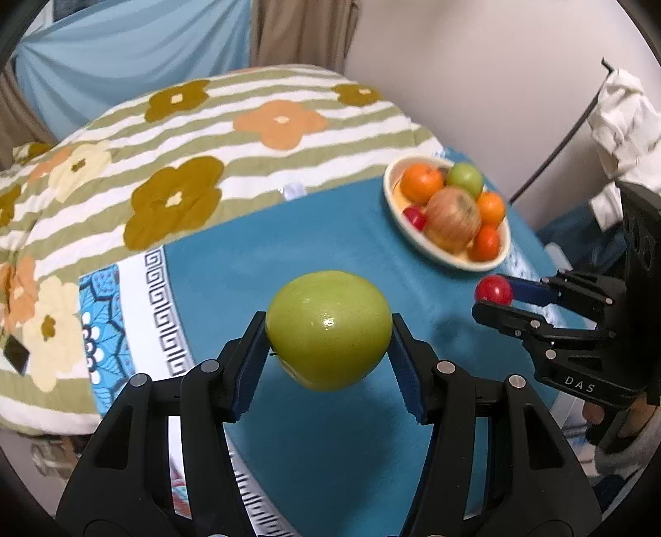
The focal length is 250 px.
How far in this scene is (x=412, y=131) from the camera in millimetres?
759

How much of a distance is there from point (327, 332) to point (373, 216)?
248 millimetres

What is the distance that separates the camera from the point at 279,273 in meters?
0.253

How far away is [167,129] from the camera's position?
62.8cm

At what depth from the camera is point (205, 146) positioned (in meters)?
0.593

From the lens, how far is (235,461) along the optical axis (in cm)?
15.0

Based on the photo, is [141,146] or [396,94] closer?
[141,146]

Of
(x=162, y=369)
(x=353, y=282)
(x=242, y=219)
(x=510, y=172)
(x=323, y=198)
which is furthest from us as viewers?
(x=510, y=172)

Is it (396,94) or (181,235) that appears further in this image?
(396,94)

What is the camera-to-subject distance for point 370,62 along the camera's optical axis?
1022 millimetres

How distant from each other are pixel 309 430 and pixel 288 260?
0.168 meters

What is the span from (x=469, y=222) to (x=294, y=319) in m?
0.240

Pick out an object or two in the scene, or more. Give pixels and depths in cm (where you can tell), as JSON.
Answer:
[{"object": "wall", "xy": [475, 83], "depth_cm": 67.2}, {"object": "green apple", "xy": [329, 329], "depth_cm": 8.3}, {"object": "blue tablecloth", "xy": [289, 256], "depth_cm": 26.5}, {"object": "bowl", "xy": [393, 194]}, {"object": "red fruit", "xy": [494, 290], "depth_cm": 15.1}]

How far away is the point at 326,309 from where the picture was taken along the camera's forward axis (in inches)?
3.41

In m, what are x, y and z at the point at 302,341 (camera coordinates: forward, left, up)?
(0.083, 0.009, -0.030)

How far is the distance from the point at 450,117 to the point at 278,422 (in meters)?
1.111

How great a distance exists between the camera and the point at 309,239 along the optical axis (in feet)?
0.922

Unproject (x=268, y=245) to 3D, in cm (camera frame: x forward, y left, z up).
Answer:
(26.8, 6.4, 0.9)
